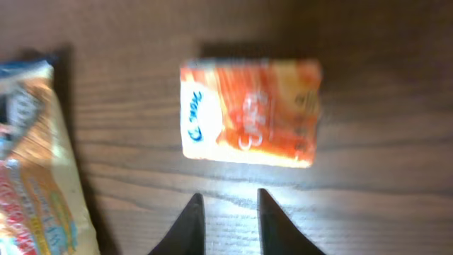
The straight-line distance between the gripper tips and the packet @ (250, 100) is 2 inches.
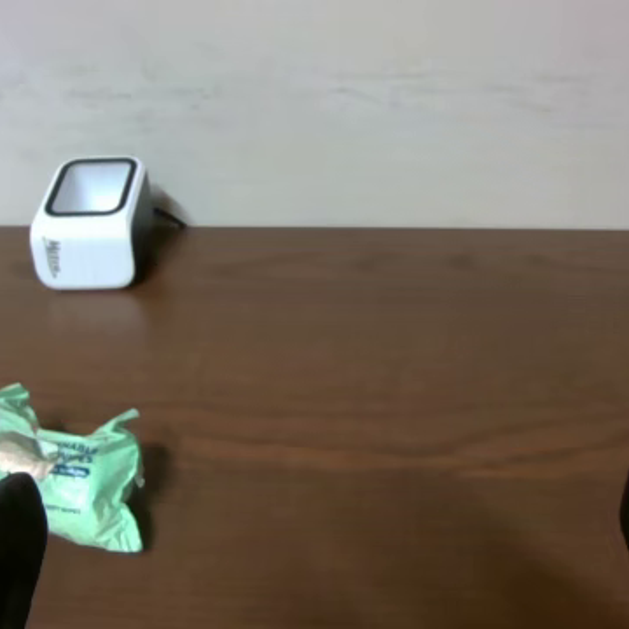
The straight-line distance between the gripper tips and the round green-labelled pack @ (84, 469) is 8 inches.
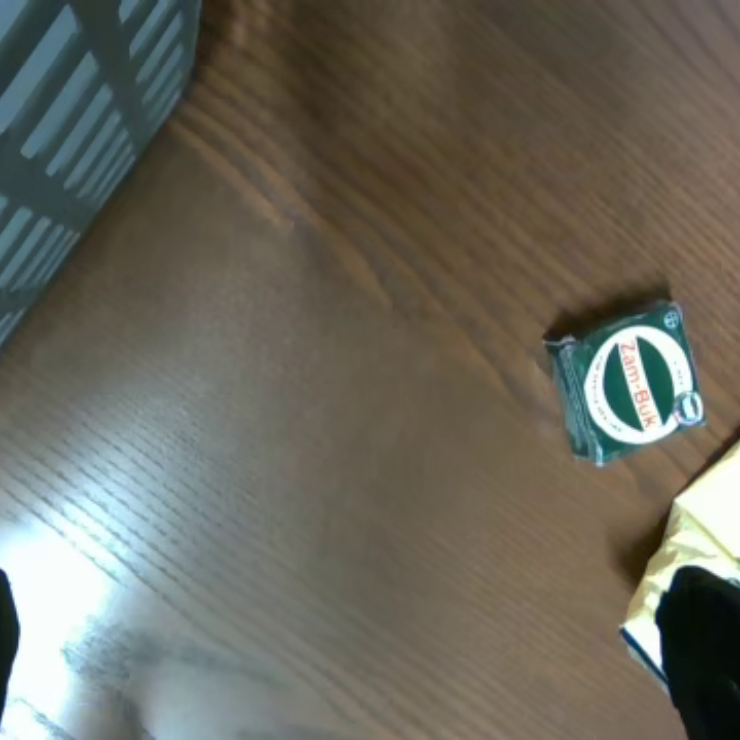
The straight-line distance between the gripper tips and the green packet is 10 inches.
